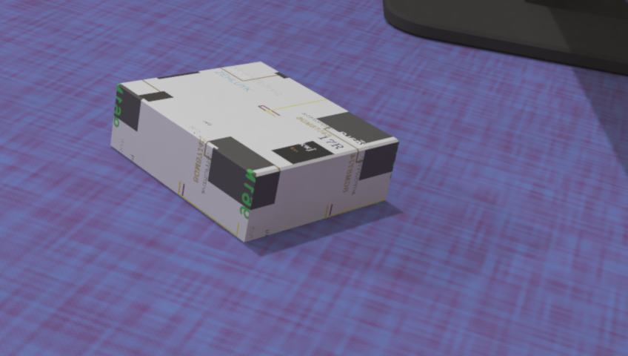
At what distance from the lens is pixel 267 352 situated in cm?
33.4

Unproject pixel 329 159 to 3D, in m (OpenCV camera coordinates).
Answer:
(0.005, -0.007, 0.402)

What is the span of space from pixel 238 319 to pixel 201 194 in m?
0.07

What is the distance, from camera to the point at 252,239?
391 mm

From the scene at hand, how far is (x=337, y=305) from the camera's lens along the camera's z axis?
14.35 inches

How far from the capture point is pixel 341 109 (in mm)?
443

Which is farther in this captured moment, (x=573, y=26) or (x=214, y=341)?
(x=573, y=26)

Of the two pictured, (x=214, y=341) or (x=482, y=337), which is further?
(x=482, y=337)

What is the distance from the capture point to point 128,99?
423 millimetres

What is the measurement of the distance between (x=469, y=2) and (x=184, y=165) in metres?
0.33

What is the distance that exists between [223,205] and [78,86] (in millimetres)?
126

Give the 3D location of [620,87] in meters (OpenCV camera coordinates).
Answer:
(0.170, -0.050, 0.619)

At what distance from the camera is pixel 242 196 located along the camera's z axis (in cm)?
38.5

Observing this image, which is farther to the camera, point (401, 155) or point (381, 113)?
point (381, 113)

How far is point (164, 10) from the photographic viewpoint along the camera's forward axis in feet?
1.96

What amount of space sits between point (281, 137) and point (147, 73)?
126 millimetres

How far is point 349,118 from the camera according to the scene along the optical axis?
0.44m
